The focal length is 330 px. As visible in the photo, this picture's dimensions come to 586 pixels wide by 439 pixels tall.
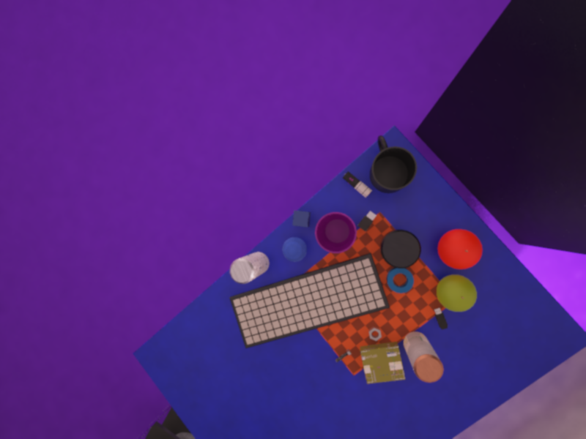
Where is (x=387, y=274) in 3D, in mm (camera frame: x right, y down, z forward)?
(215, 124, 757)

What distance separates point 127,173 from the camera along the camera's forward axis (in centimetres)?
170.1

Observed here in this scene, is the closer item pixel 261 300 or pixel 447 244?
pixel 447 244

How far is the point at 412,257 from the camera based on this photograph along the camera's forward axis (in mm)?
719

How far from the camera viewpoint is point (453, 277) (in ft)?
2.271

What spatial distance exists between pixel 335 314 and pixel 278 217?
0.843 meters

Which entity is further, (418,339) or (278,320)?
(278,320)

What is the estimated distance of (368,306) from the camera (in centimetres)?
75.7

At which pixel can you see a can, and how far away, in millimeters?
(248,267), 682 millimeters

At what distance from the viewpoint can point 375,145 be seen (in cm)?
76.7

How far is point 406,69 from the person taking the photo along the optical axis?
1460 millimetres

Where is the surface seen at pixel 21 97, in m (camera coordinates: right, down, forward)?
(-1.472, -0.662, 1.809)

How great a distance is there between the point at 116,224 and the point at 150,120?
559mm

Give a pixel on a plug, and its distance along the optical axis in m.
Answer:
[367, 221], 0.753 m

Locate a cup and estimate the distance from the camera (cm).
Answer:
(335, 233), 77.8 cm

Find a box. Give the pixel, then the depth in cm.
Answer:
[381, 362], 74.0 cm

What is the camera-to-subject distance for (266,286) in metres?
0.799

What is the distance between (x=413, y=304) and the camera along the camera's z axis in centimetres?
75.3

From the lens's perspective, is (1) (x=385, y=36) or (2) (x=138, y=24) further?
(2) (x=138, y=24)

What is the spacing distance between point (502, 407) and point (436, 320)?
307 mm

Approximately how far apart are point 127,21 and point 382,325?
6.157ft
